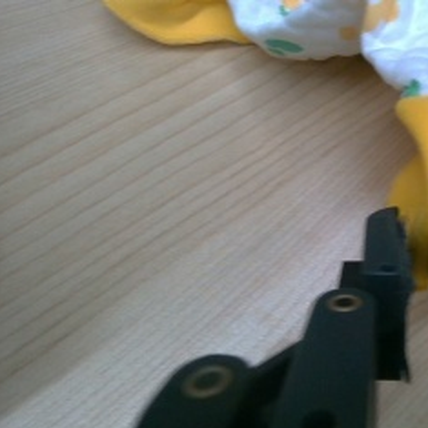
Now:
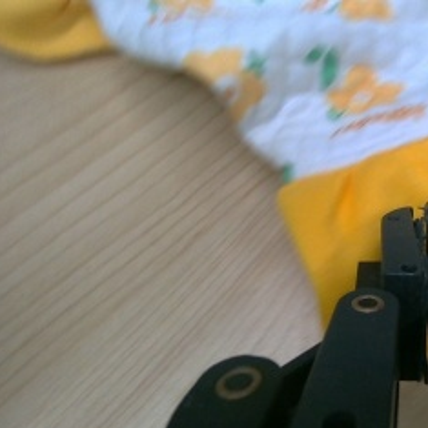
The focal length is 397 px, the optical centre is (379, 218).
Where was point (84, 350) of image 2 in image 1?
[177, 271]
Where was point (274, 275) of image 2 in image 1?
[348, 226]
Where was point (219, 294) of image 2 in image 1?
[299, 236]
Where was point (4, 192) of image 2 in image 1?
[102, 125]
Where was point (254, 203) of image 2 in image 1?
[331, 162]
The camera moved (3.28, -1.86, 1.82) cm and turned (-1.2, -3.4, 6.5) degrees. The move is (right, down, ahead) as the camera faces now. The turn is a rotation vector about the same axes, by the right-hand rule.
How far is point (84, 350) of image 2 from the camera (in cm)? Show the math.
Same point in image 1: (177, 271)
Lens distortion: small
With the camera's turn undone = (177, 271) rotated by (1.2, 3.4, -6.5) degrees = (213, 282)
Parallax in x = 213 - 84 = 129 px
Pixels from centre = 213 - 379 = -166 px
Depth = (focal length * move right - pixels from centre * move ahead) / parallax = (397 * 3.28 - (-166) * 1.82) / 129 = (1302.16 - (-302.12)) / 129 = 1604.28 / 129 = 12.4 cm
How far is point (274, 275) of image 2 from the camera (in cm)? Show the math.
Same point in image 1: (348, 226)
Lens distortion: small
With the camera's turn undone = (348, 226) rotated by (1.2, 3.4, -6.5) degrees = (372, 220)
Parallax in x = 372 - 274 = 98 px
Pixels from centre = 372 - 379 = -7 px
Depth = (focal length * move right - pixels from centre * move ahead) / parallax = (397 * 3.28 - (-7) * 1.82) / 98 = (1302.16 - (-12.74)) / 98 = 1314.9 / 98 = 13.4 cm
